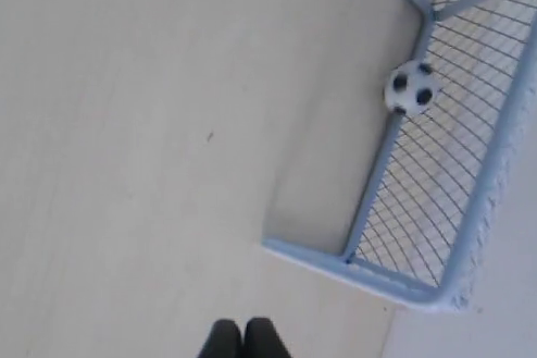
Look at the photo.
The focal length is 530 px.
Input: Would cropping away the left half of the photo leave the soccer ball in it?
Output: yes
Input: If you slide a card upward over the picture from the bottom, which of the soccer ball or the goal disappears later?
Output: the soccer ball
